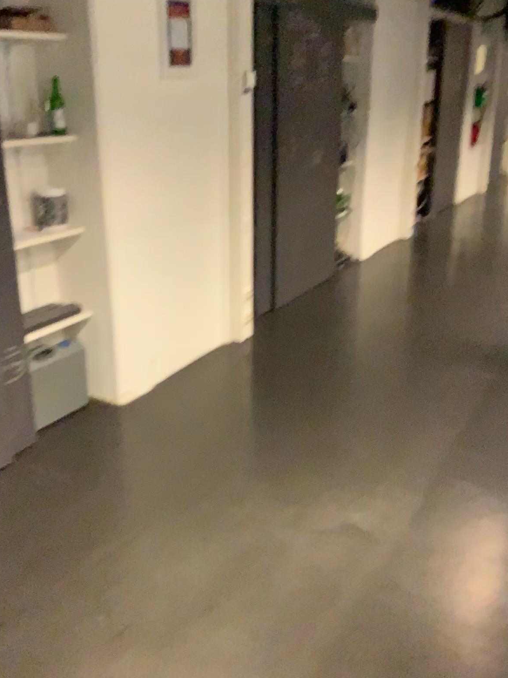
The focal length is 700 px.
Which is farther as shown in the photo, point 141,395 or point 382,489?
point 141,395

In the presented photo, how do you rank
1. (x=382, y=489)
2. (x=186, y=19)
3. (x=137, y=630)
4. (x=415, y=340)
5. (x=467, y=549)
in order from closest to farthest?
(x=137, y=630) → (x=467, y=549) → (x=382, y=489) → (x=186, y=19) → (x=415, y=340)

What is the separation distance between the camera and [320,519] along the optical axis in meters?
2.56

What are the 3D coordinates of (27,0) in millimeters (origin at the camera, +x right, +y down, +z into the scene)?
(-938, -1400, 2822)

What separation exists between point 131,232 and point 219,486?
49.4 inches

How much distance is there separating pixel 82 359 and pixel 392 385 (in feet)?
5.20

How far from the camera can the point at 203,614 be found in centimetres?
209

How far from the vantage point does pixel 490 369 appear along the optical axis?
12.7 feet

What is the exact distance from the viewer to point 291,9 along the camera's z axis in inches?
173

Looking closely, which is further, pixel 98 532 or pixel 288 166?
pixel 288 166

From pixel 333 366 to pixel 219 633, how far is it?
2.07m

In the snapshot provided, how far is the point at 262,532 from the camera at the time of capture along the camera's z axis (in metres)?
2.47

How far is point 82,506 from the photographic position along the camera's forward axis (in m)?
2.61

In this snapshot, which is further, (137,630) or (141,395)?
(141,395)

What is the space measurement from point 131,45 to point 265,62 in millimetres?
1338

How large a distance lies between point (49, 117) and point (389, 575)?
227 cm

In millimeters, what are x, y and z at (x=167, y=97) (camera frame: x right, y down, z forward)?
(-419, -1164, 3328)

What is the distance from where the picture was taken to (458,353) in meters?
4.10

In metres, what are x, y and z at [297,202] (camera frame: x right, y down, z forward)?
(0.31, -0.95, 4.83)

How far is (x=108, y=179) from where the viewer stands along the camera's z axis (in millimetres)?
3008

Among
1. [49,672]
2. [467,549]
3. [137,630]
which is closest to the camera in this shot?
[49,672]

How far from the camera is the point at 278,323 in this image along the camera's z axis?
4545 mm

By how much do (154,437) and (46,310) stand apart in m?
0.77
